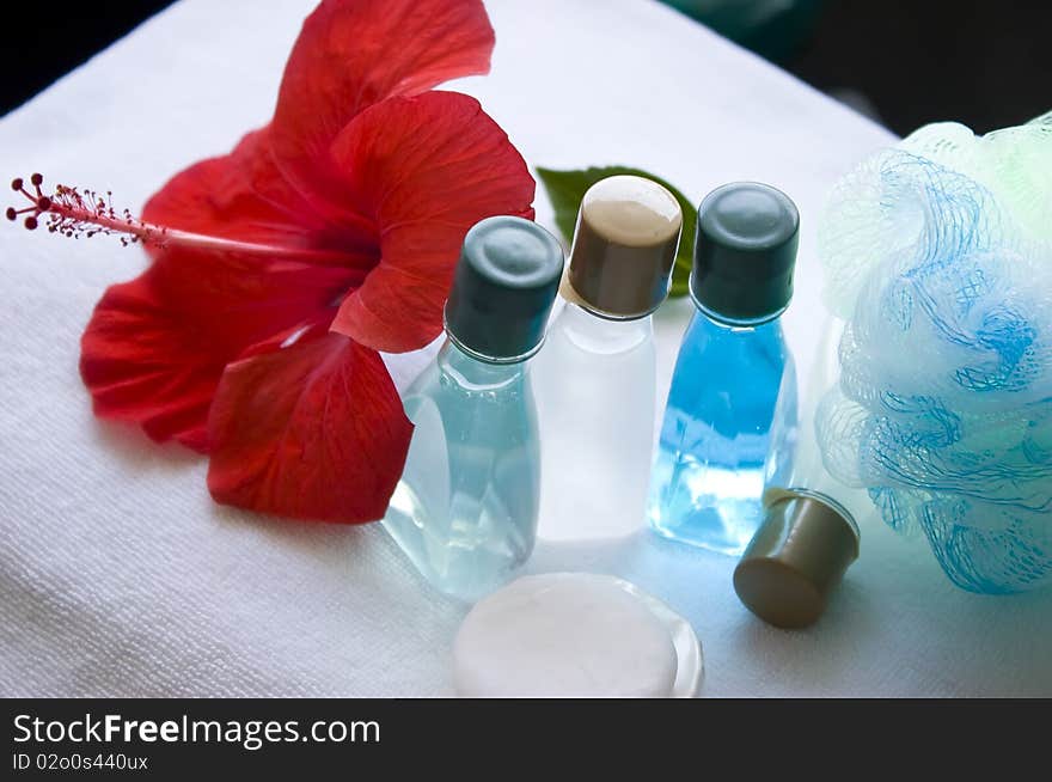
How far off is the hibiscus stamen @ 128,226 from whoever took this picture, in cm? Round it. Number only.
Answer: 42
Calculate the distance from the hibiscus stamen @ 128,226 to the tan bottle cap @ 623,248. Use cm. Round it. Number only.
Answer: 10
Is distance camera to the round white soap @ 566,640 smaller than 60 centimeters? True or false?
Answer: true
